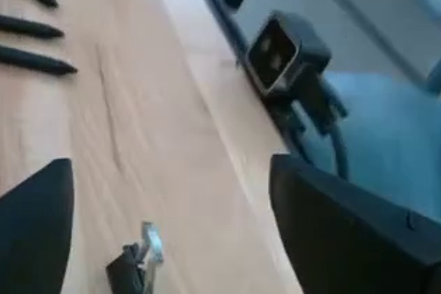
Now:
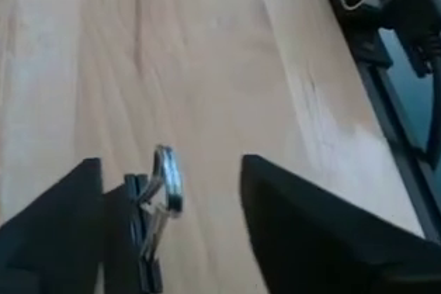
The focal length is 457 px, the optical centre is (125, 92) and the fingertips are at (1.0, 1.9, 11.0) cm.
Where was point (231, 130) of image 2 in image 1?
[193, 200]
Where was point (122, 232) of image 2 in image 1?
[128, 288]
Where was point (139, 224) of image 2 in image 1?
[138, 278]
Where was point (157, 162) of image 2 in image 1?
[144, 233]
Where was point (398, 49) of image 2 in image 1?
[306, 118]
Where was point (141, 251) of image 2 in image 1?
out of view
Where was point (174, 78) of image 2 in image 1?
[146, 169]
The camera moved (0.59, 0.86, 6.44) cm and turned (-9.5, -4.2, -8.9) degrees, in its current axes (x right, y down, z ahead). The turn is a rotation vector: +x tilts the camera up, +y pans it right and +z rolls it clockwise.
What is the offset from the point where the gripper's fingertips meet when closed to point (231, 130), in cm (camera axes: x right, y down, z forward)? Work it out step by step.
Match in image 1: (193, 200)
Lens distortion: small
Corrected for the turn = (193, 200) rotated by (9.5, 4.2, 8.9) degrees = (214, 135)
Disparity in x = 214 - 231 = -17 px
Pixels from centre = 214 - 125 = 89 px
Depth = (focal length * move right - pixels from centre * move ahead) / disparity = (457 * 0.59 - 89 * 6.44) / (-17) = (269.63 - 573.16) / (-17) = -303.53 / (-17) = 17.9 cm
Right of the camera = (x - centre x) * depth / focal length = (231 - 125) * 17.9 / 457 = 4.2 cm
Down from the camera = (y - centre y) * depth / focal length = (130 - 92) * 17.9 / 457 = 1.5 cm
Offset = (right, down, depth) - fingertips = (4.2, 1.5, 17.9) - (1.0, 1.9, 11.0) = (3.2, -0.4, 6.9) cm
If I closed now, would that point be between the fingertips? no
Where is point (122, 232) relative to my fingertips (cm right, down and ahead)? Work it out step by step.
Match in image 1: (128, 288)
Lens distortion: small
Corrected for the turn = (128, 288) rotated by (9.5, 4.2, 8.9) degrees = (137, 205)
Disparity in y = 205 - 232 = -27 px
Pixels from centre = 205 - 92 = 113 px
Depth = (focal length * move down - pixels from centre * move ahead) / disparity = (457 * 0.86 - 113 * 6.44) / (-27) = (393.02 - 727.72) / (-27) = -334.7 / (-27) = 12.4 cm
Right of the camera = (x - centre x) * depth / focal length = (122 - 125) * 12.4 / 457 = -0.1 cm
Down from the camera = (y - centre y) * depth / focal length = (232 - 92) * 12.4 / 457 = 3.8 cm
Offset = (right, down, depth) - fingertips = (-0.1, 3.8, 12.4) - (1.0, 1.9, 11.0) = (-1.1, 1.9, 1.4) cm
If I closed now, would that point be between the fingertips? no
